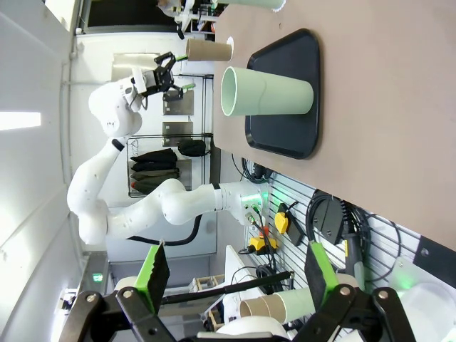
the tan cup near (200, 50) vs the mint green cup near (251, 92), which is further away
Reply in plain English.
Farther: the tan cup

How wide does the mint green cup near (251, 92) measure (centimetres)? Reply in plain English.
That'd be about 7.3 cm.

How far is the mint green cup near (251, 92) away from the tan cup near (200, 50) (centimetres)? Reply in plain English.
Estimated: 52.9 cm.

